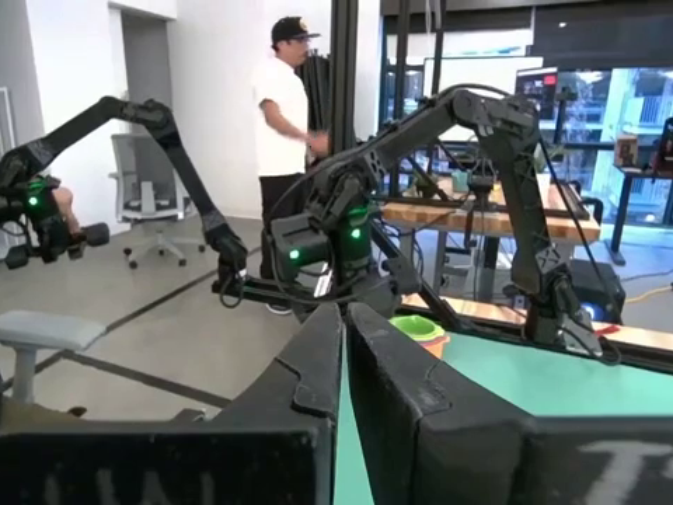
Tell me how far into the scene pixel (196, 258) sits, measured from the camera.
A: 7.6 feet
B: 12.5 feet
B
Tell me the distance between the camera and pixel (212, 96).
A: 14.9 feet
B: 37.1 feet
C: 9.5 feet
D: 23.5 feet
A
I need to know which is nearer the camera, pixel (661, 232) or pixel (206, 324).
A: pixel (661, 232)
B: pixel (206, 324)
B
i need the depth for pixel (463, 194)
A: 13.6 feet
B: 6.7 feet
B
Camera-to-pixel (240, 103) range?
A: 8.6 feet
B: 44.1 feet
C: 25.5 feet
D: 14.8 feet
D
Depth of pixel (121, 408) from the viewer?
A: 3.8 feet
B: 6.3 feet
B
